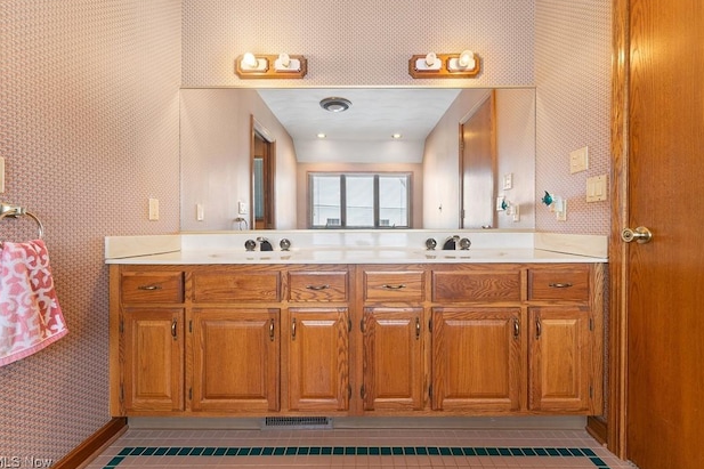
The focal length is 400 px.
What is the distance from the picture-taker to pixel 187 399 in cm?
174

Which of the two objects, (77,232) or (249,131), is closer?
(77,232)

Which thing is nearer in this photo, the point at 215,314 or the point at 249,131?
the point at 215,314

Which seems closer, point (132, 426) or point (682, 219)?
point (682, 219)

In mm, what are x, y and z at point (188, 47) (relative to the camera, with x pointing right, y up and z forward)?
(-955, 1095, 2316)

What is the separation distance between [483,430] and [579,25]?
200 centimetres

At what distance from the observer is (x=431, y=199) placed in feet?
7.65

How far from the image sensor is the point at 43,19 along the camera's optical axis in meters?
1.39

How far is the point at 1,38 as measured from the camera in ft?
4.06

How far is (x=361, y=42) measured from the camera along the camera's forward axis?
2.31m

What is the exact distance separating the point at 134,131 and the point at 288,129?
0.81m

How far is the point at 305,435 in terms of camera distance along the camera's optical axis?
5.97ft

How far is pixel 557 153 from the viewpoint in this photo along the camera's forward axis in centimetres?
211

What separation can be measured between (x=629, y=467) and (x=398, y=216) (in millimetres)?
1535

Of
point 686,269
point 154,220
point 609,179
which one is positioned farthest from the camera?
point 154,220

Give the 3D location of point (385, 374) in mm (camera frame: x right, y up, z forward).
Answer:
(146, -618, 1744)

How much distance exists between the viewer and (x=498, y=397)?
1746 mm

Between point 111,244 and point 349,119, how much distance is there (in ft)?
4.64

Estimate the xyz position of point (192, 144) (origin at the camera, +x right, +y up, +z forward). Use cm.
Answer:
(-95, 54, 236)

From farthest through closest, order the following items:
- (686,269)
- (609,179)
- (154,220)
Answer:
(154,220), (609,179), (686,269)

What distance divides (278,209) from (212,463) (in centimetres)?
131

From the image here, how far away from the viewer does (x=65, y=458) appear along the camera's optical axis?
1517 mm

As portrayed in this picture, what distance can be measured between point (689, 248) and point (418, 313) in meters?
0.99
